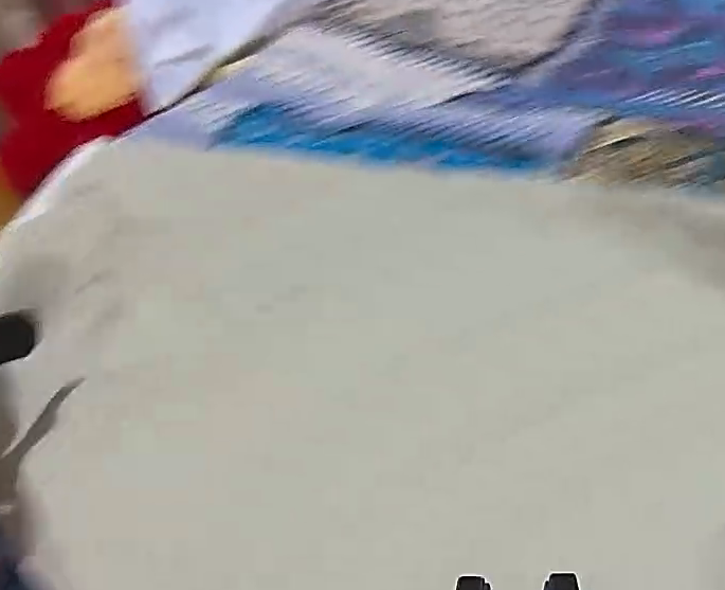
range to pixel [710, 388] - 200 mm
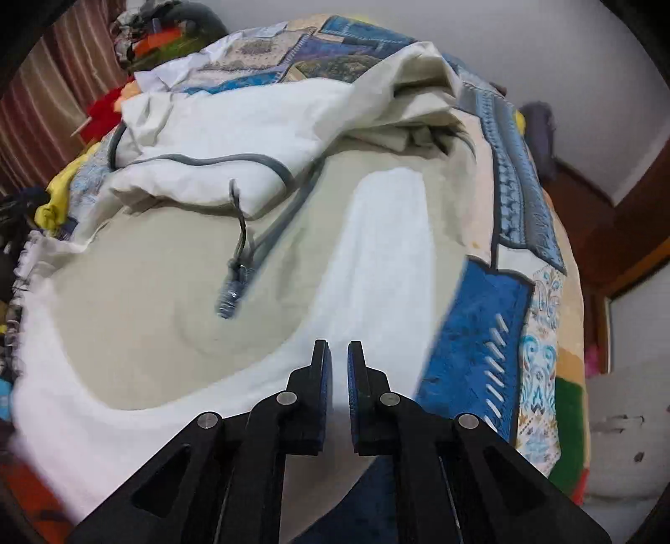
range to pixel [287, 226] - 167 mm
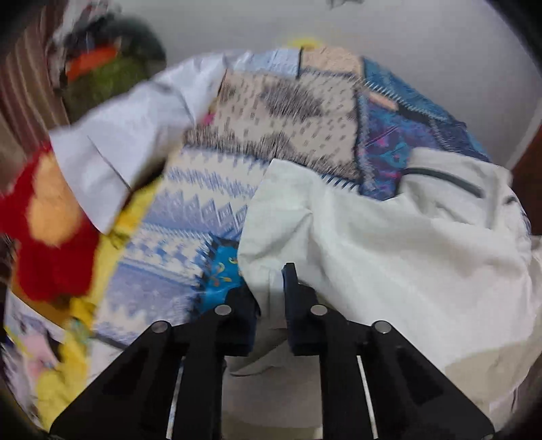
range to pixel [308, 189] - 161 mm
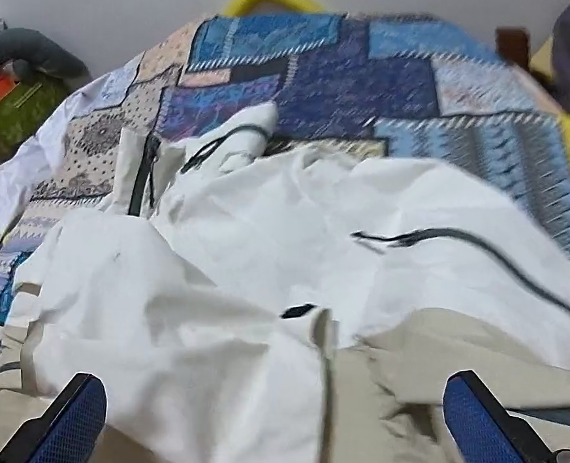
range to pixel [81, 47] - 1479 mm
